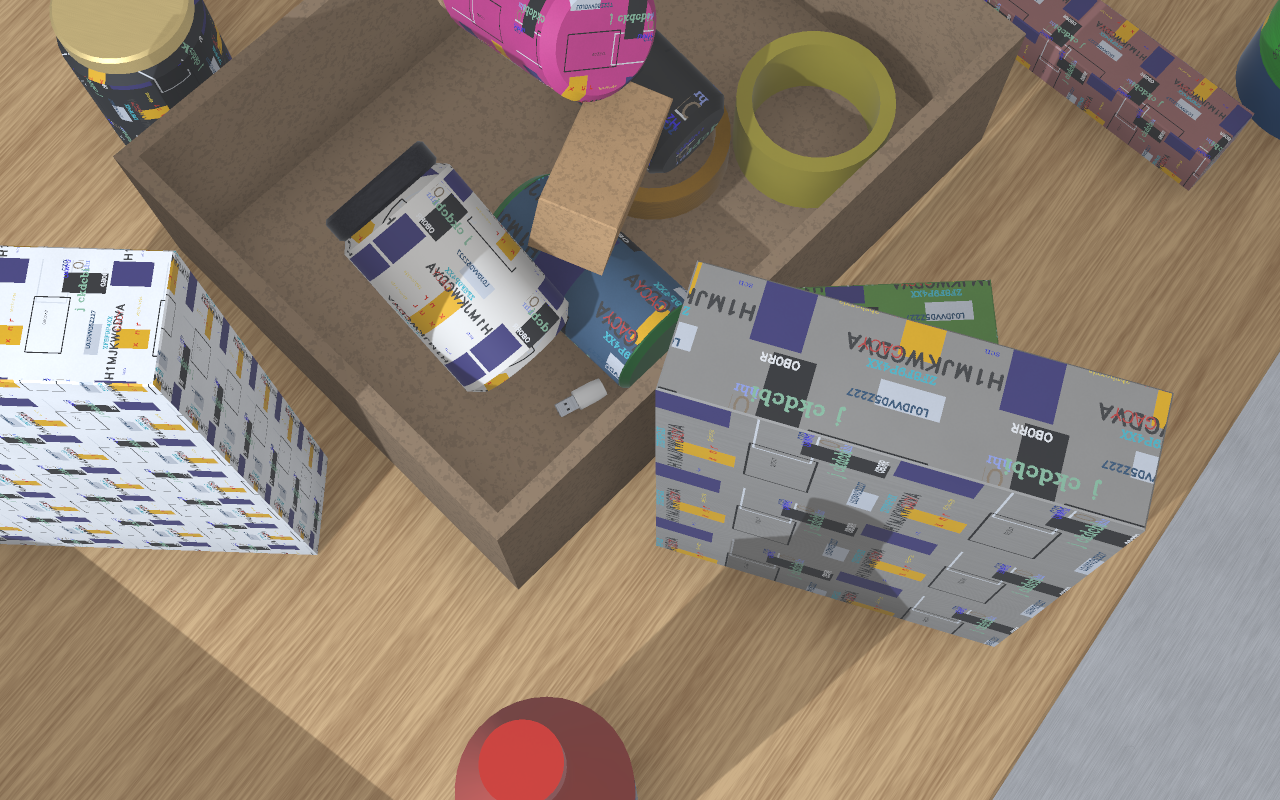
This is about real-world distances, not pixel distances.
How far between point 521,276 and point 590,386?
0.100m

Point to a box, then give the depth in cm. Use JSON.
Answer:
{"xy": [893, 457], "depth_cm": 58.8}

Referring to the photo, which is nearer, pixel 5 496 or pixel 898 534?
pixel 898 534

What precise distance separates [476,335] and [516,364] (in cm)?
2.6

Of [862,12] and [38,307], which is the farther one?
[862,12]

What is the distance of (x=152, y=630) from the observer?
845mm

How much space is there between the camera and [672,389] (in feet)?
1.960

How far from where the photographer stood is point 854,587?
0.806 metres

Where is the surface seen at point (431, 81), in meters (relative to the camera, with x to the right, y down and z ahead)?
(-0.132, -0.202, 0.952)

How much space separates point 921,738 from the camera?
822 mm

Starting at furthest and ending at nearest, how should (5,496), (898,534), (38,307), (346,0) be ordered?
(346,0) → (5,496) → (898,534) → (38,307)

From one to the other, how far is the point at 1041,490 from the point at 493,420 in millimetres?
383

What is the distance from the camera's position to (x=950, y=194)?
3.039 feet

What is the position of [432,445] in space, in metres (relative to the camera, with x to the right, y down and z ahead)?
(-0.121, 0.026, 0.875)

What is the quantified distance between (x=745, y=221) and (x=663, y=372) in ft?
1.110

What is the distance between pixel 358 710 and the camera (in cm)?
83.0

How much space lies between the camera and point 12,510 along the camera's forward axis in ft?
2.566

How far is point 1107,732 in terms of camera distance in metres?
1.465
